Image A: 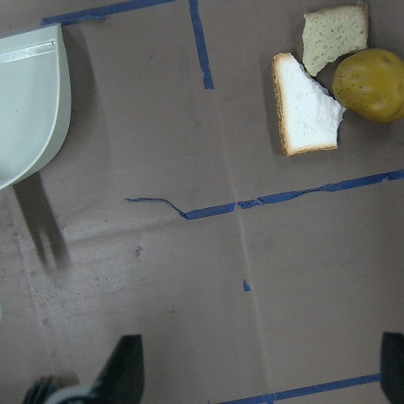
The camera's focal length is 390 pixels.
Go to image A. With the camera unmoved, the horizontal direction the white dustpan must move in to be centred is right.
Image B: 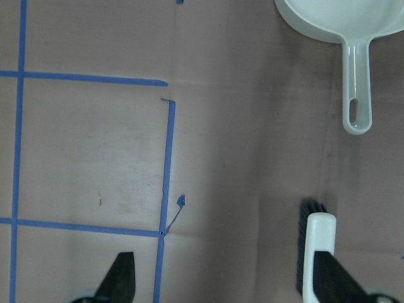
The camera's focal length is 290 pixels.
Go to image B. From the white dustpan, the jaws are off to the left as seen in the photo.
